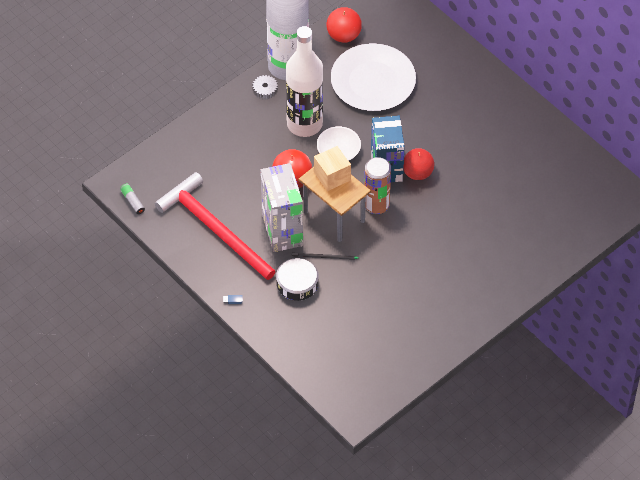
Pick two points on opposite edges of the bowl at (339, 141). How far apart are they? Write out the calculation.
Physical size ≈ 8.6 cm
Opposite edges: (319, 136), (359, 147)
Size in pixels = √((359 - 319)² + (147 - 136)²) = 41 px
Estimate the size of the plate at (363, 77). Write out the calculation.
Physical size ≈ 17.9 cm
Opposite edges: (331, 77), (415, 77)
Size in pixels = 415 - 331 = 84 px
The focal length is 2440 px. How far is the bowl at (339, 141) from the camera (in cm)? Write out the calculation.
Depth = focal length · physical size / size in pixels = 2440 · 8.6 / 41 = 511.8 cm
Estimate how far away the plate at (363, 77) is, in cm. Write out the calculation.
Depth = focal length · physical size / size in pixels = 2440 · 17.9 / 84 = 520.0 cm
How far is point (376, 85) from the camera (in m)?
5.202
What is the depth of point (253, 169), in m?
5.082
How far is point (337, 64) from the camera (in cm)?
521.8
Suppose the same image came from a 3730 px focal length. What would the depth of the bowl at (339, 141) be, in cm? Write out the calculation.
Depth = focal length · physical size / size in pixels = 3730 · 8.6 / 41 = 782.4 cm
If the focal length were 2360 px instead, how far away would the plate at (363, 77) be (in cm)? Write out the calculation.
Depth = focal length · physical size / size in pixels = 2360 · 17.9 / 84 = 502.9 cm
